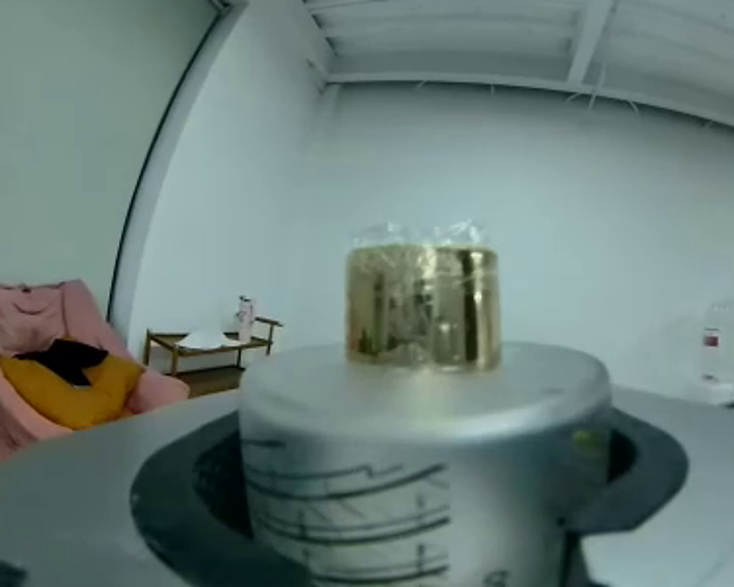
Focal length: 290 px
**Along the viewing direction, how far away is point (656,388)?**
I'd estimate 56.9 in.

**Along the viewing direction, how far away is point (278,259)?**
I'd estimate 92.6 in.

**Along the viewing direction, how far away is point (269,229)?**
I'd estimate 85.4 in.

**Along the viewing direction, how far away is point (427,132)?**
I'd estimate 77.6 in.

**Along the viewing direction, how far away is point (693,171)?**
I'd estimate 49.2 in.

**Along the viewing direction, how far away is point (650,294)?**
I'd estimate 57.4 in.

